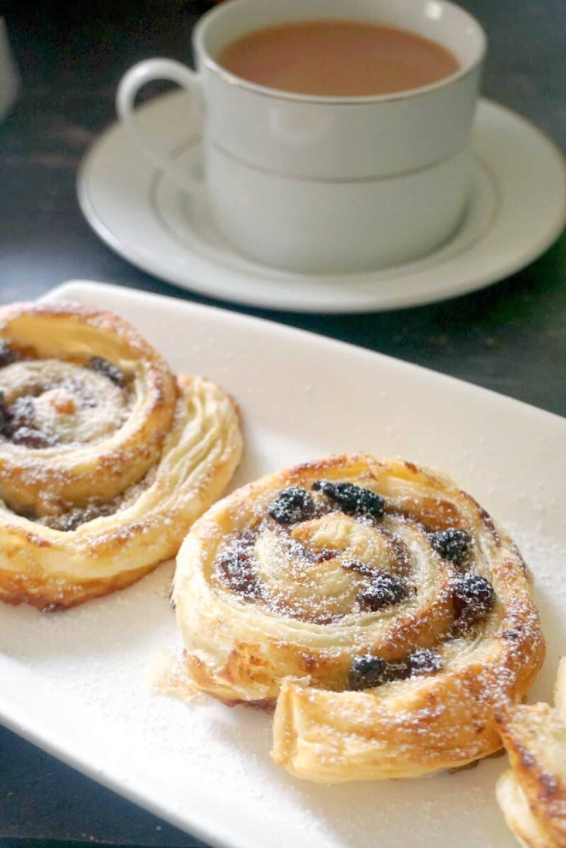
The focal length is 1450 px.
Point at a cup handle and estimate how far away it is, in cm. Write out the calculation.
Pixel: (130, 111)
Edges: (145, 60), (189, 192)
Size in pixels = √((189 - 145)² + (192 - 60)²) = 139 px
Real size ≈ 4.1 cm
Depth = focal length × real size / size in pixels = 1450 × 4.1 / 139 = 42.8 cm
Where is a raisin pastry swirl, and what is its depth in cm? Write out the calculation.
Pixel: (359, 617)
Edges: (183, 543), (529, 683)
Size in pixels = √((529 - 183)² + (683 - 543)²) = 373 px
Real size ≈ 7.8 cm
Depth = focal length × real size / size in pixels = 1450 × 7.8 / 373 = 30.3 cm
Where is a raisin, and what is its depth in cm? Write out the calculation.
Pixel: (352, 498)
Edges: (313, 483), (383, 509)
Size in pixels = √((383 - 313)² + (509 - 483)²) = 75 px
Real size ≈ 1.7 cm
Depth = focal length × real size / size in pixels = 1450 × 1.7 / 75 = 32.9 cm
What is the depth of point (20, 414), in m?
0.35
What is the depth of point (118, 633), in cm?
31.9
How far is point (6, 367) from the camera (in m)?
0.36
